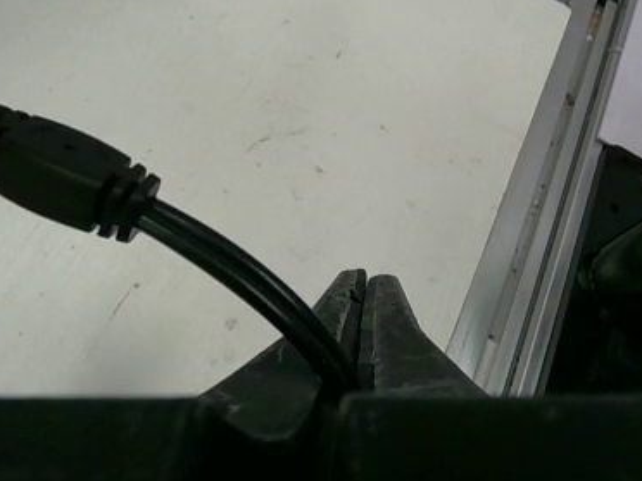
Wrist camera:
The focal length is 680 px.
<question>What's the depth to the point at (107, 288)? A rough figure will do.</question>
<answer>33 cm</answer>
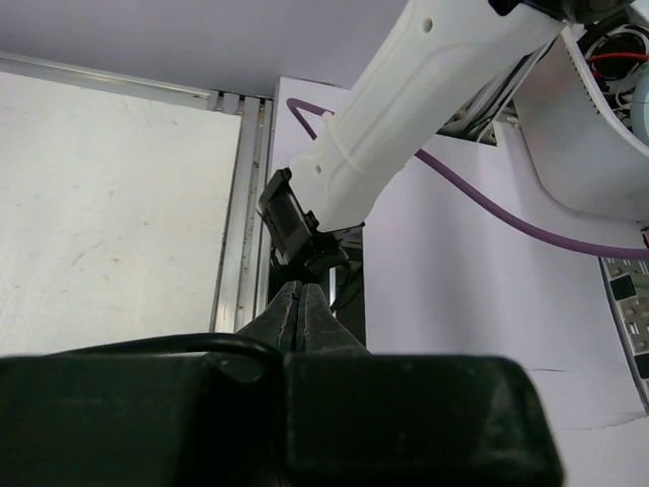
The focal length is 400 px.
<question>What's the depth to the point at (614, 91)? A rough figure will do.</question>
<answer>59 cm</answer>
